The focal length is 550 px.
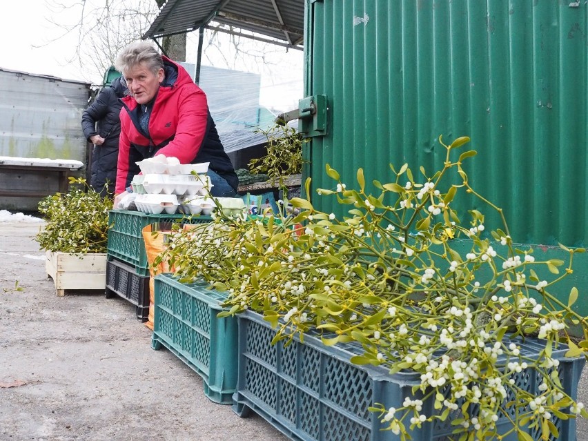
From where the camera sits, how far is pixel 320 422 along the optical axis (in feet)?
5.26

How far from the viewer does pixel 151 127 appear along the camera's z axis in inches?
174

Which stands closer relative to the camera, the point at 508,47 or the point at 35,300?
the point at 508,47

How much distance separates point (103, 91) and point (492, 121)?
5.37 meters

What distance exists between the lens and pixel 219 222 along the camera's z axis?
8.50ft

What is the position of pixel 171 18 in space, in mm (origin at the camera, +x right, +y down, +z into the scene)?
(-1786, -2938, 8039)

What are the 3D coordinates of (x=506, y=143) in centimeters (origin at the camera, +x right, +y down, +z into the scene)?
(118, -43, 308)

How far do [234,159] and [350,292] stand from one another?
7.08m

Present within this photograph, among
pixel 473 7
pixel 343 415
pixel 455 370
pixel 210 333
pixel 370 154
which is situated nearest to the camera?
pixel 455 370

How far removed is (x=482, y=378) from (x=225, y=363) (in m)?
1.14

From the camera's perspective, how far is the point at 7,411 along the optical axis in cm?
207

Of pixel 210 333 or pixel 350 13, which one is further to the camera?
pixel 350 13

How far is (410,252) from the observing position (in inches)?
61.4

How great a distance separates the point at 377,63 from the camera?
399 centimetres

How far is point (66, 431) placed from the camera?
1907mm

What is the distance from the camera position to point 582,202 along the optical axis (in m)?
2.72

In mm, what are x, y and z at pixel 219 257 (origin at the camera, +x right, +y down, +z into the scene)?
(-345, 170, 2562)

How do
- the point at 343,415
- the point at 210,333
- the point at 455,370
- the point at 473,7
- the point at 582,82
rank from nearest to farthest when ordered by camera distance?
the point at 455,370 < the point at 343,415 < the point at 210,333 < the point at 582,82 < the point at 473,7

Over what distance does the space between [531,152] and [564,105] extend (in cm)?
30

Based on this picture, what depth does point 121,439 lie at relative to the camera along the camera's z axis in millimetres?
1848

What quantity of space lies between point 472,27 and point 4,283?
14.0 feet

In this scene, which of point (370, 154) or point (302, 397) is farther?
point (370, 154)

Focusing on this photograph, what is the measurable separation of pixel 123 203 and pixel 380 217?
9.72ft
